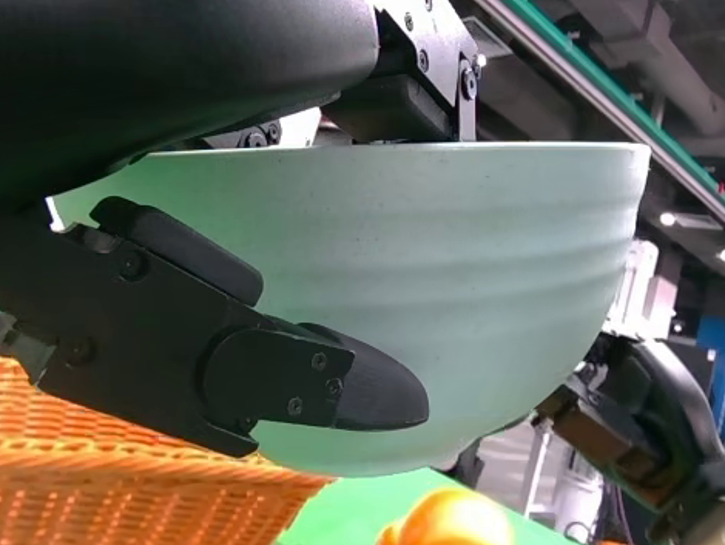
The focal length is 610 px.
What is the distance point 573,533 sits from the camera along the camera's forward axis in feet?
8.307

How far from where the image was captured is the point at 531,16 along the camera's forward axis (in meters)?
3.658

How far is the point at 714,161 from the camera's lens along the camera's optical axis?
508.1 cm

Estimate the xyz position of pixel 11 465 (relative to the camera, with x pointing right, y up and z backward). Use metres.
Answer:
(-0.139, -0.076, -0.248)

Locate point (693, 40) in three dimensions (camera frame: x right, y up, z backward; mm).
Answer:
(2333, 1629, -4035)

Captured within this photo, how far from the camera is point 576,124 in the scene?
4893 millimetres

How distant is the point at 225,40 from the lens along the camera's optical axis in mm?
77

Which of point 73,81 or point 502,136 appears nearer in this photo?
point 73,81

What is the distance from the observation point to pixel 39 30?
0.211 feet

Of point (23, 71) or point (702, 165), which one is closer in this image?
point (23, 71)

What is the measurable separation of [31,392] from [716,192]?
18.696ft

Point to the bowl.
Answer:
(474,286)

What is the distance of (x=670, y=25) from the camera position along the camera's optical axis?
3.924 meters

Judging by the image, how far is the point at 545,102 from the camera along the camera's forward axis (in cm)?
465.9

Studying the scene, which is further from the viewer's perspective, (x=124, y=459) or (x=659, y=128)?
(x=659, y=128)

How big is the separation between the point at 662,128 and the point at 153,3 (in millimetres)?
5337

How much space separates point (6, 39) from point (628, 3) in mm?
4250
